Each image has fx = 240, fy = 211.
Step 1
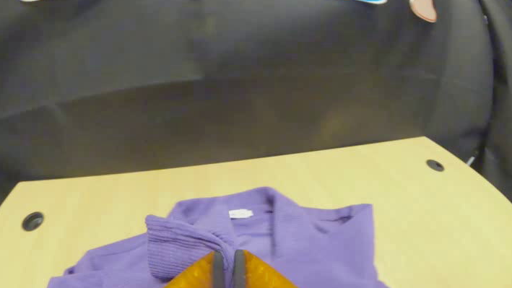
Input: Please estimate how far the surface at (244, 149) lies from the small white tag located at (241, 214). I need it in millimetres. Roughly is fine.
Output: approx 183 mm
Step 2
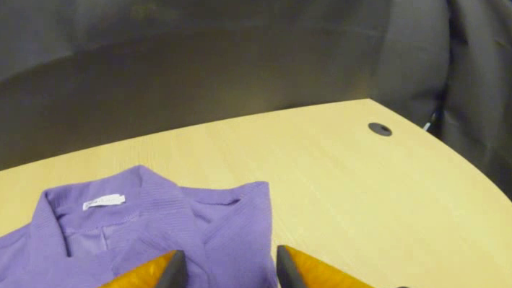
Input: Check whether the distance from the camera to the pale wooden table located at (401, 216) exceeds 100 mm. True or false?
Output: true
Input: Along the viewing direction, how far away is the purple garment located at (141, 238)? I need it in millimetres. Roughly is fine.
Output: Its depth is about 181 mm.
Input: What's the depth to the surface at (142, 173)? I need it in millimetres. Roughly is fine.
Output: About 247 mm from the camera.
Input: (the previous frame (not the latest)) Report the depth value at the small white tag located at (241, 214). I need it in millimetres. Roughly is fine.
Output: 314 mm from the camera.
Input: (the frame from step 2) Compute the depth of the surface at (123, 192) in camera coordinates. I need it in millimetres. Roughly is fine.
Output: Estimated at 236 mm.
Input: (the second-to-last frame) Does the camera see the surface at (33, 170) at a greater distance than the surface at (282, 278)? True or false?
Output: true
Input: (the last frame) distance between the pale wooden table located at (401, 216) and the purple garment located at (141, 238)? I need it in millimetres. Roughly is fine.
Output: The distance is about 294 mm.
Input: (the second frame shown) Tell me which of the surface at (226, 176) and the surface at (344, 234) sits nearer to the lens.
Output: I'd say the surface at (344, 234).
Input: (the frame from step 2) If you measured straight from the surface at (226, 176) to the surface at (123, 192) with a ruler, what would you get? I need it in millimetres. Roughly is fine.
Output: approx 130 mm
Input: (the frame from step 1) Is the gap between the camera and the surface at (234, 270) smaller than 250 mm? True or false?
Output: true
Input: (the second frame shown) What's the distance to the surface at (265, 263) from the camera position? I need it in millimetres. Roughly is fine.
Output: It's about 171 mm away.
